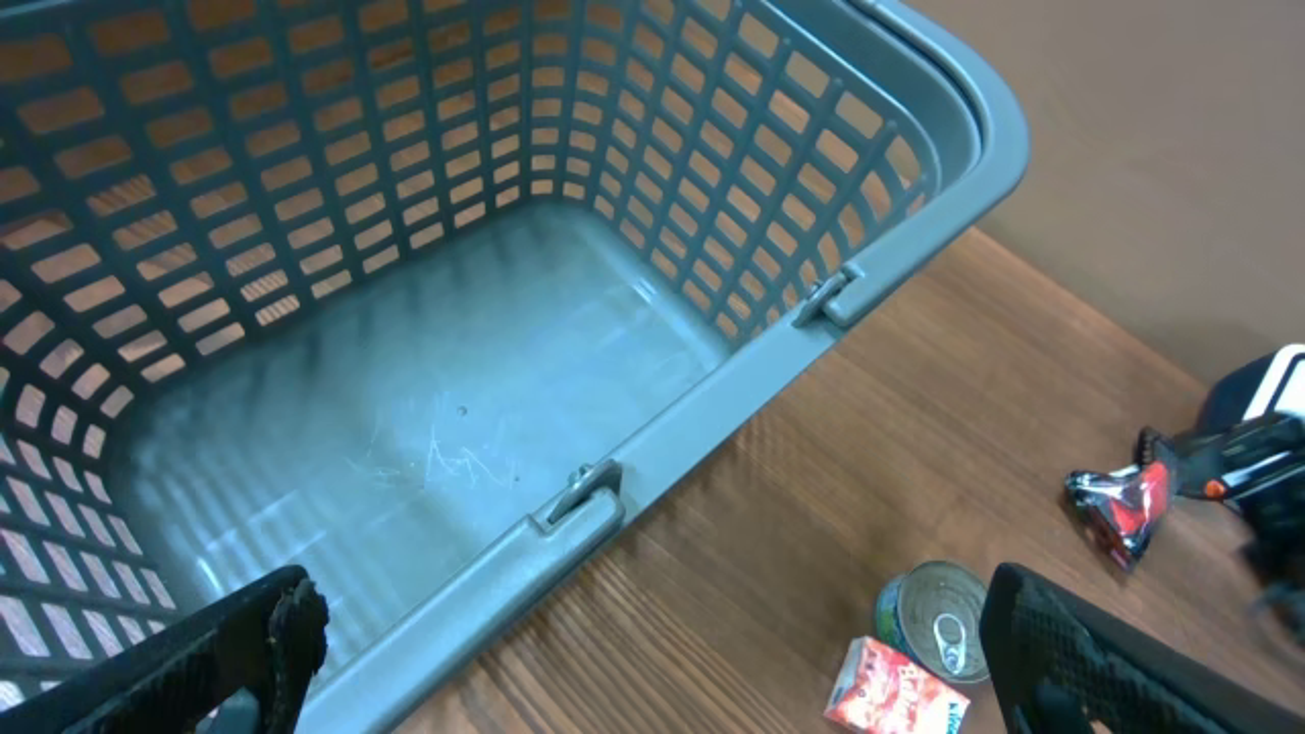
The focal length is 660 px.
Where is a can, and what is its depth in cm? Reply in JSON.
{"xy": [930, 600], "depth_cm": 42.5}
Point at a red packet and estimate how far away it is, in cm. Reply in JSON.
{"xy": [890, 700], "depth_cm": 38.9}
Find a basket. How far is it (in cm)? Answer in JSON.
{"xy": [441, 245], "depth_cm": 47.5}
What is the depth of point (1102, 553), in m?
0.50
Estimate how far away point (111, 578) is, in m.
0.29
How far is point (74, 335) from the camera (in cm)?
32.8
